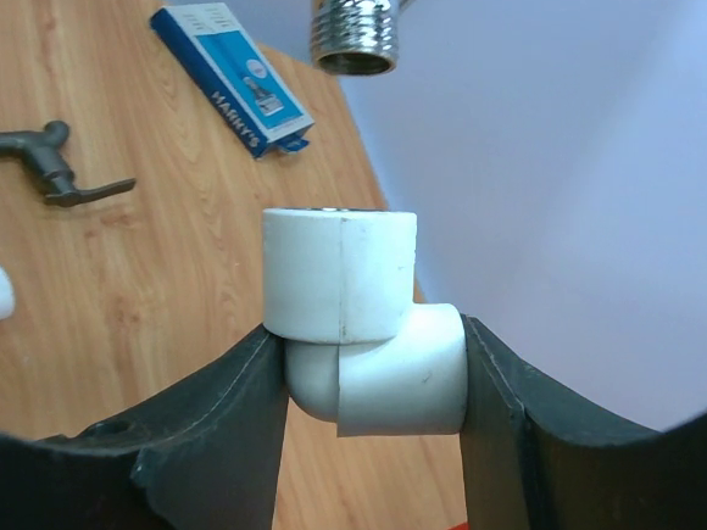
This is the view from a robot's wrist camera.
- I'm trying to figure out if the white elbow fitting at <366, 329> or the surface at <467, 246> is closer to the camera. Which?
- the white elbow fitting at <366, 329>
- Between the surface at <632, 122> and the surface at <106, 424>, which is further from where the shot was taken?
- the surface at <632, 122>
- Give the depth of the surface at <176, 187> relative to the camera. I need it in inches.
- roughly 20 in
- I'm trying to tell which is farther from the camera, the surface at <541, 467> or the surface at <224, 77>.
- the surface at <224, 77>
